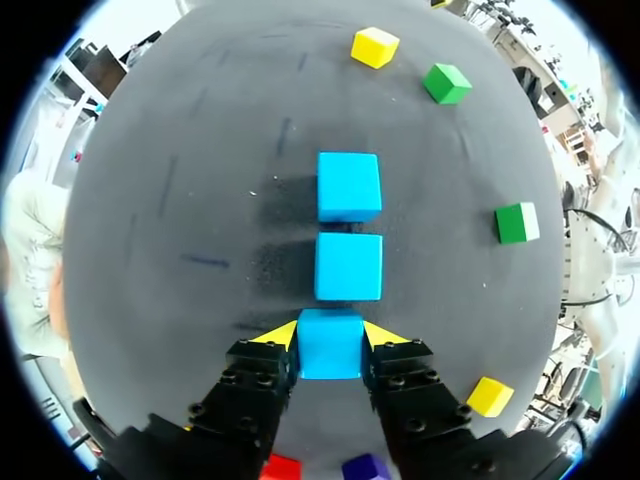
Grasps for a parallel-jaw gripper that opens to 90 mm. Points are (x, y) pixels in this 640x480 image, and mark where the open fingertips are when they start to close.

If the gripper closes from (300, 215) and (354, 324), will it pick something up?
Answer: No

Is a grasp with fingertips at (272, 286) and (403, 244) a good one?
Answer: Yes

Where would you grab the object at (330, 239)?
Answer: [[293, 263], [386, 266]]

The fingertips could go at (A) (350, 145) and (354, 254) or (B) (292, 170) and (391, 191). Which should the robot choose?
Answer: B

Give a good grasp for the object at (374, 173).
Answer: [[296, 194], [384, 196]]

